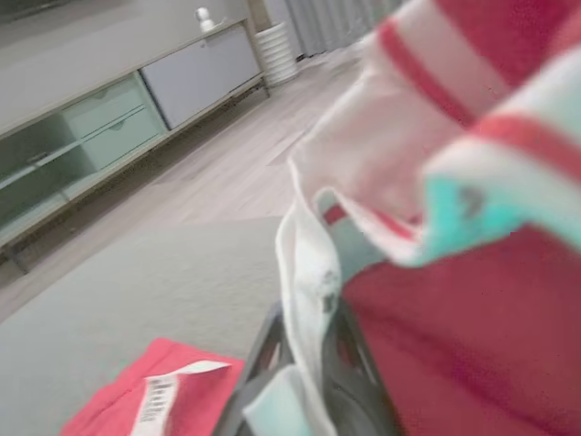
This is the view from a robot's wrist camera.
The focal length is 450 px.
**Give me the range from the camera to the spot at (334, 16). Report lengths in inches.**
Maybe 146.8 inches.

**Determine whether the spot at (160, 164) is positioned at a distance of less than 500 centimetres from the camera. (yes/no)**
Yes

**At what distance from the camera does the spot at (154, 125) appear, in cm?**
Somewhere near 235.9 centimetres.

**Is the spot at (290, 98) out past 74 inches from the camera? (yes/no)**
Yes

